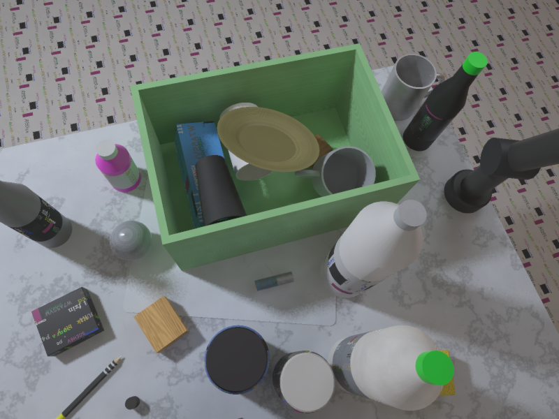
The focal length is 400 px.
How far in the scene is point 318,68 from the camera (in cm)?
69.3

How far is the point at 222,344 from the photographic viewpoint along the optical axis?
52.4 cm

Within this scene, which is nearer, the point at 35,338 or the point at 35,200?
the point at 35,200

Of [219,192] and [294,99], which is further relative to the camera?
[294,99]

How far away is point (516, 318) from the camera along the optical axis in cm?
71.0

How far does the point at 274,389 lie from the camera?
0.639m

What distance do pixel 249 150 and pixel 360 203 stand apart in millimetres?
190

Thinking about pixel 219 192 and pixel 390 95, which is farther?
pixel 390 95

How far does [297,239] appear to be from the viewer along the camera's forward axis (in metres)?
0.724

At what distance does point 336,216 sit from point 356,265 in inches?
5.80

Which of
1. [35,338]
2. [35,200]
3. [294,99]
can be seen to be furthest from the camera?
[294,99]

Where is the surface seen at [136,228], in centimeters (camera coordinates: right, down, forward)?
(-23.0, 3.1, 64.9)

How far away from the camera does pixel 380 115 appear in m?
0.647

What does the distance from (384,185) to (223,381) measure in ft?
1.139

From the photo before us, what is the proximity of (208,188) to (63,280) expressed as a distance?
30.1 cm

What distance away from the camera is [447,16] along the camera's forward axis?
208.8 centimetres

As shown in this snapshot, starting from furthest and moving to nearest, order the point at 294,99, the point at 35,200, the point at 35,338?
the point at 294,99
the point at 35,338
the point at 35,200

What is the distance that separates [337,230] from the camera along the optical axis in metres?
0.741

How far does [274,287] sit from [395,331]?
0.282 metres

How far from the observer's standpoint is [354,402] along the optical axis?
0.642m

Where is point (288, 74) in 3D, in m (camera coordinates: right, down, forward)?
(0.016, -0.230, 0.684)

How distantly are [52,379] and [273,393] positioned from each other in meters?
0.342

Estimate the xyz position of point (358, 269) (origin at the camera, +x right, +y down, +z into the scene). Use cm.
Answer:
(10.2, 7.8, 52.4)
